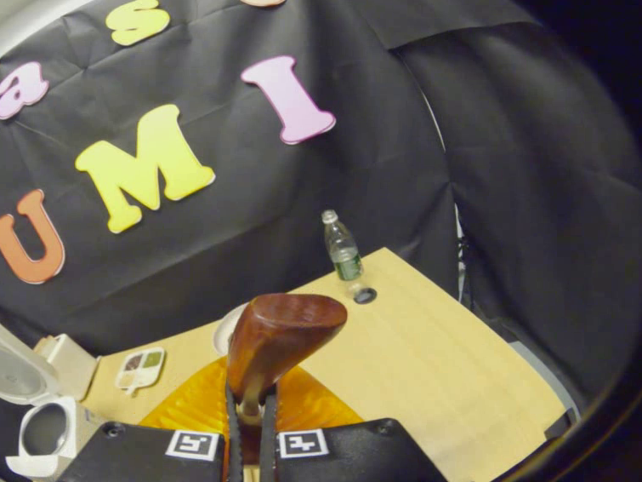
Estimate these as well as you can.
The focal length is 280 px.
In this picture, how far from the camera is the table @ (x=431, y=364)? Report lengths in inches. Number only.
15.6
Which is closest to the camera between the surface at (x=189, y=81) and the wooden spoon @ (x=281, y=334)?
wooden spoon @ (x=281, y=334)
Can you tell how far the surface at (x=159, y=423) is from the camera? Report lengths in inches. Number only.
2.4
Which has more distance from the camera: the surface at (x=322, y=245) or the surface at (x=436, y=318)?
surface at (x=322, y=245)
